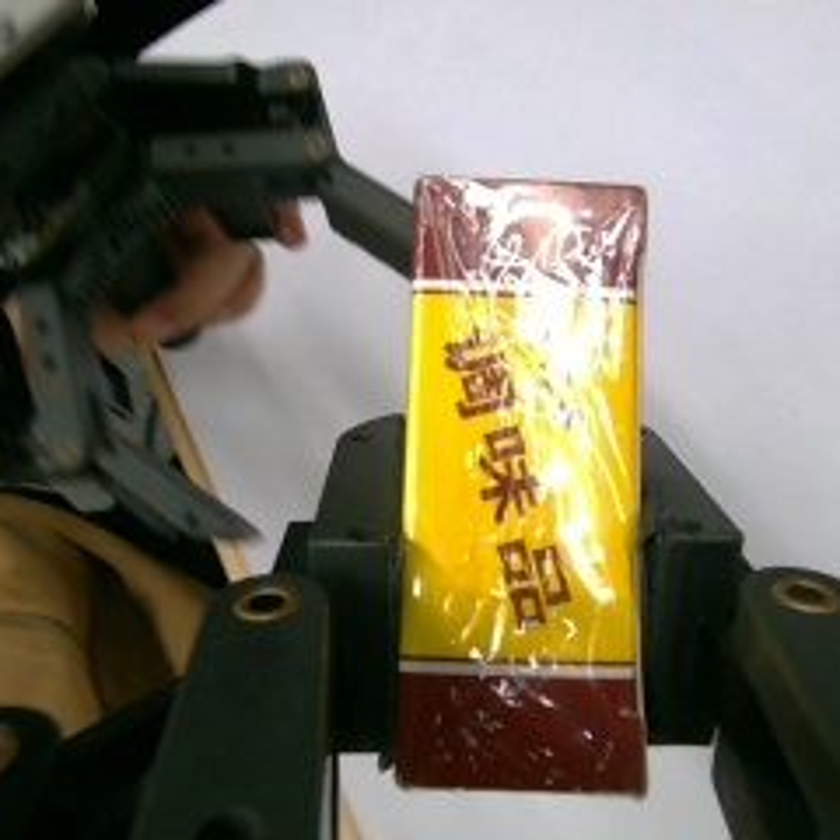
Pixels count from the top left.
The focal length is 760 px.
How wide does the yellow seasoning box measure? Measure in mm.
around 25 millimeters
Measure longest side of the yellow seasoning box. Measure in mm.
around 64 millimeters
